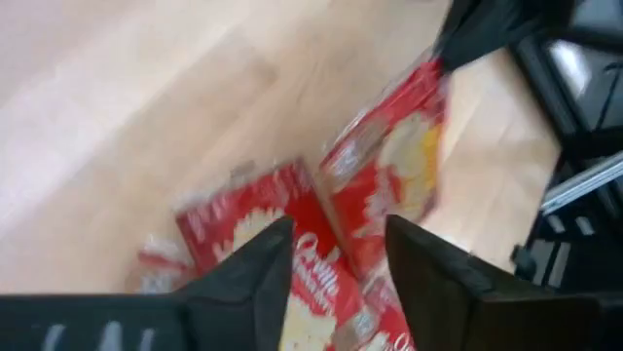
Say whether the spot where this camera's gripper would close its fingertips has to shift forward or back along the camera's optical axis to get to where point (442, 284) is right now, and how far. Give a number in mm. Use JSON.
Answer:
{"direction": "back", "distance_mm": 42}

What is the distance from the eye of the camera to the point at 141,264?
0.193 metres

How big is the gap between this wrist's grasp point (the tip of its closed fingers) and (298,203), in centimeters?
12.4

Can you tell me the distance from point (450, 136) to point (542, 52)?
210 mm

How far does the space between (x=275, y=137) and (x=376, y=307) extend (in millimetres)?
159

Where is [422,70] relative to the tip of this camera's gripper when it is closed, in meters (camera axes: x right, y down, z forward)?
(0.046, -0.075, 0.053)

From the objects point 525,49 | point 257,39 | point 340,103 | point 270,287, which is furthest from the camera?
point 525,49

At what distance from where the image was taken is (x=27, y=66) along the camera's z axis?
171mm

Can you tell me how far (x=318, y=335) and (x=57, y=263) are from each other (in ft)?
0.547

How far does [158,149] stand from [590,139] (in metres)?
0.553

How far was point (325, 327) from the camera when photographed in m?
0.226

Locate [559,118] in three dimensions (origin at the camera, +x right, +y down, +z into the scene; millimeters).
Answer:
(348, -85, 442)

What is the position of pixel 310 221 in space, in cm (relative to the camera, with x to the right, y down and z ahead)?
(-0.3, 3.2, 23.3)

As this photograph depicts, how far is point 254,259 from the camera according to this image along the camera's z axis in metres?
0.072

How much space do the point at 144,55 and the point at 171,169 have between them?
0.074 m

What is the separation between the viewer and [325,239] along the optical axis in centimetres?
23.6

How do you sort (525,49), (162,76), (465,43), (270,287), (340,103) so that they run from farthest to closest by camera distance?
(525,49), (340,103), (162,76), (465,43), (270,287)

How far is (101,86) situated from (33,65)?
32 mm

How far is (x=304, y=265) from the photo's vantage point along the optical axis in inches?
8.82

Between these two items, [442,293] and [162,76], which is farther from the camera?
[162,76]

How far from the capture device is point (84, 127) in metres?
0.182

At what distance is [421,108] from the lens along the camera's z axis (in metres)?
0.165

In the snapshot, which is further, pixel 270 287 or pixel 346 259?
pixel 346 259

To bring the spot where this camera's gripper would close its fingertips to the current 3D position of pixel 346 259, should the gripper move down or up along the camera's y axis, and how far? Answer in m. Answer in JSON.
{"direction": "down", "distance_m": 0.043}

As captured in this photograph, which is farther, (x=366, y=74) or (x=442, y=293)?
(x=366, y=74)

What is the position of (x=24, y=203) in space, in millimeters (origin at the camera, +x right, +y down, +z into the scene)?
(-155, 13, 167)

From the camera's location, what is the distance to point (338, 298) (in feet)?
0.768
